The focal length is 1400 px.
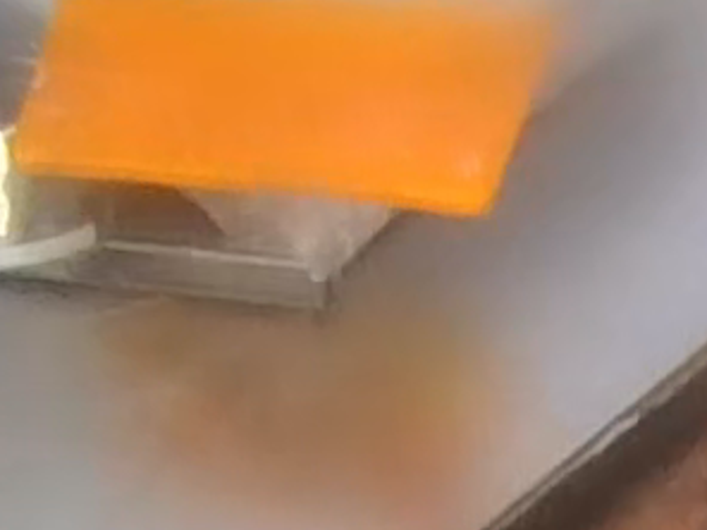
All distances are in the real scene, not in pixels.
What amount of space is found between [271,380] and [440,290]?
7.9cm

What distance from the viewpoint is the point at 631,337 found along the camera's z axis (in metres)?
0.58

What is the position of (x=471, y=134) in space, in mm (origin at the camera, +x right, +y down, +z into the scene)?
(41, -46, 490)

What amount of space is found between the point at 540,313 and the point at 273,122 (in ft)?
0.51

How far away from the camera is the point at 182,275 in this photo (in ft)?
1.90

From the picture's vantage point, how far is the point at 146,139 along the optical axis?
488 millimetres

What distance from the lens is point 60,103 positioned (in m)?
0.51

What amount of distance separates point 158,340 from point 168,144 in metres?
0.12

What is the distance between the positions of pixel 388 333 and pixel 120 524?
12.9 centimetres

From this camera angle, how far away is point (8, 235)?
55.9cm

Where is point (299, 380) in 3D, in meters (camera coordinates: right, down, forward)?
(-0.021, 0.046, 0.568)

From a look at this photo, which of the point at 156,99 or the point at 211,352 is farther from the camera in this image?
the point at 211,352

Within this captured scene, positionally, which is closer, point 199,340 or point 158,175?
point 158,175

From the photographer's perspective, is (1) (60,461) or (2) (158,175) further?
(1) (60,461)

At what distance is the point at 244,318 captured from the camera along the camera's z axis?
578 millimetres

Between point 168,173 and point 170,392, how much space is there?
116mm

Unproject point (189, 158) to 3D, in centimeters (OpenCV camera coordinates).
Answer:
(-5.6, -3.6, 48.2)

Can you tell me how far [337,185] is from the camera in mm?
476

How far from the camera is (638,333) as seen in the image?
0.58m

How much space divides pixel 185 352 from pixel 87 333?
1.58 inches

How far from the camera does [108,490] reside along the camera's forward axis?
1.765 feet
